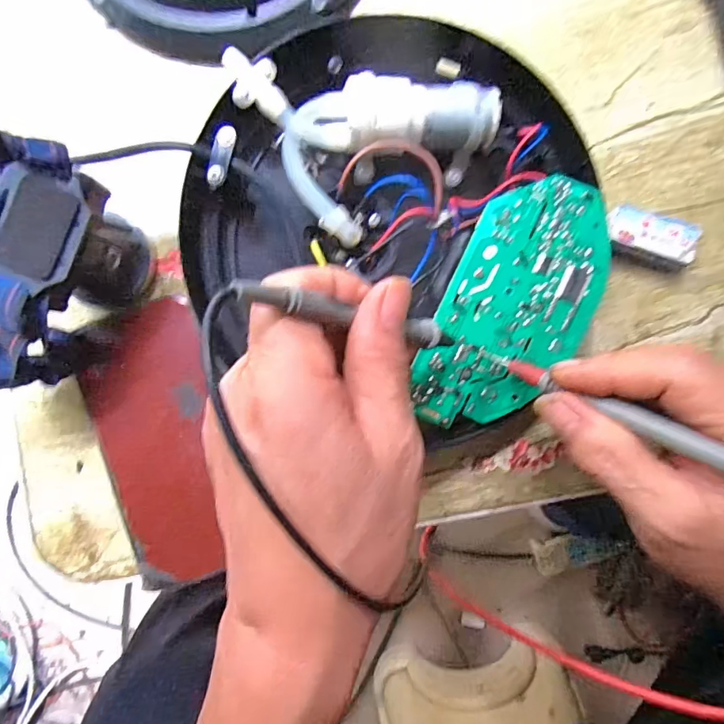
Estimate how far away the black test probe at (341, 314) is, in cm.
18.3
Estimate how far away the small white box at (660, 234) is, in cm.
27.8
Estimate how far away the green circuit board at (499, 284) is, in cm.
25.3
